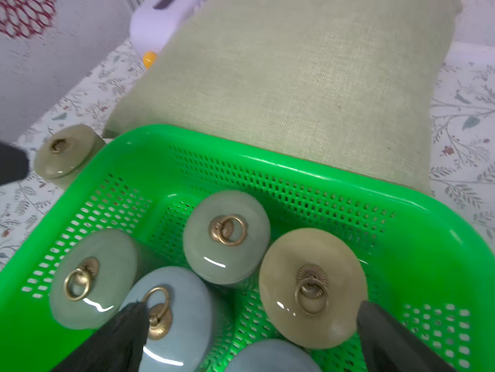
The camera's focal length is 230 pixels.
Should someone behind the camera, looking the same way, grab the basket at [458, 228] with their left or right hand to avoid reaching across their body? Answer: right
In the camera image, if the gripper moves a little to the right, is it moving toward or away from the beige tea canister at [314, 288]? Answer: toward
